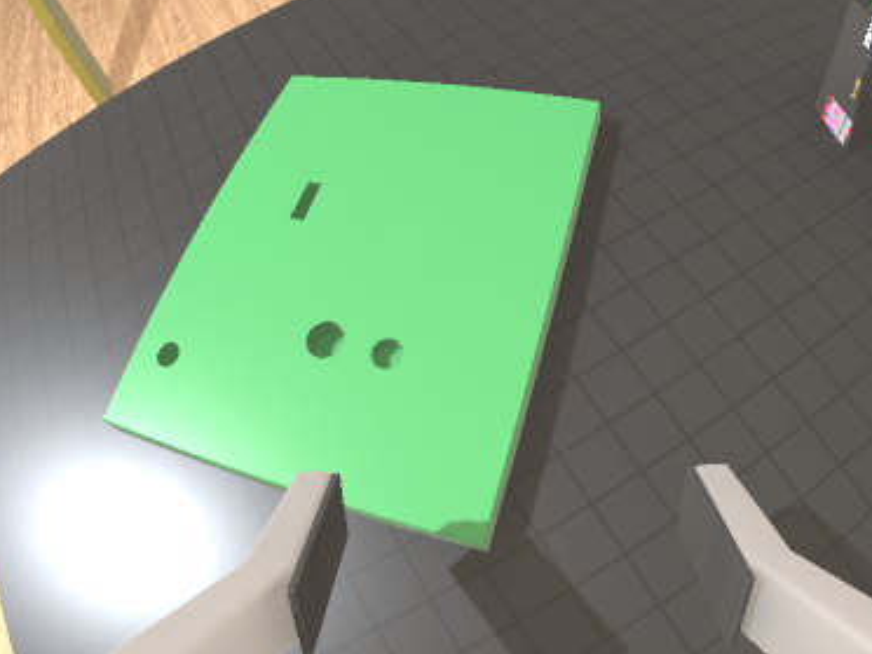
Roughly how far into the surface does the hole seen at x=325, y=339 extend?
Approximately 0.7 centimeters
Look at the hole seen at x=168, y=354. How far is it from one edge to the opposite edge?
Approximately 0.8 centimeters
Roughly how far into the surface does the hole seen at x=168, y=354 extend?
Approximately 0.6 centimeters
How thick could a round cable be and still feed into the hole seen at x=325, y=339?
Approximately 1.2 centimeters
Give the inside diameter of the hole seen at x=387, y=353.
Approximately 0.9 centimeters
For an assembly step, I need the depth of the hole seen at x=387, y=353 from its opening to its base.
Approximately 0.5 centimeters
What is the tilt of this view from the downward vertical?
Approximately 30°
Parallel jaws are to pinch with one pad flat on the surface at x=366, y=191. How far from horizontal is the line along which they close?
Approximately 90°
